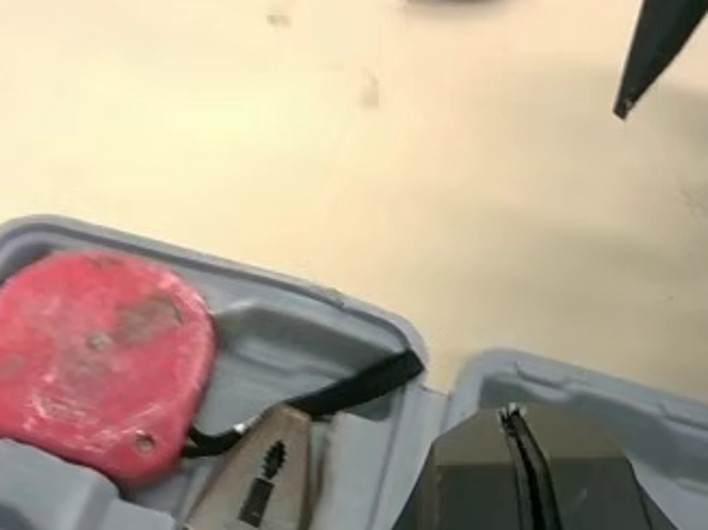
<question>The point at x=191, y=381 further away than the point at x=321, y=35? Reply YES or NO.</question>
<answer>NO</answer>
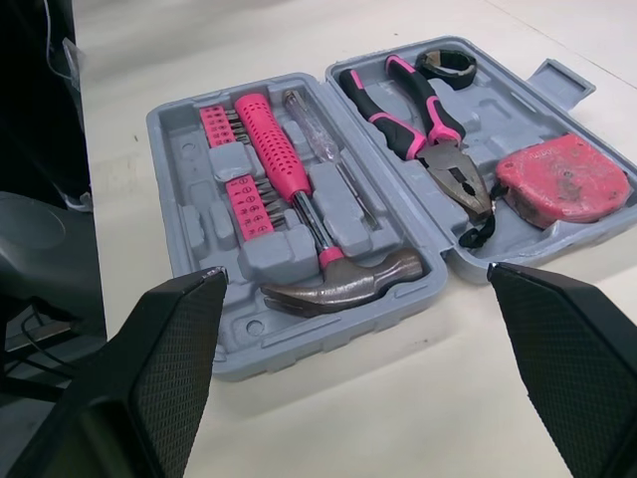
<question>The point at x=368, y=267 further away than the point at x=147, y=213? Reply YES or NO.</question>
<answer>NO</answer>
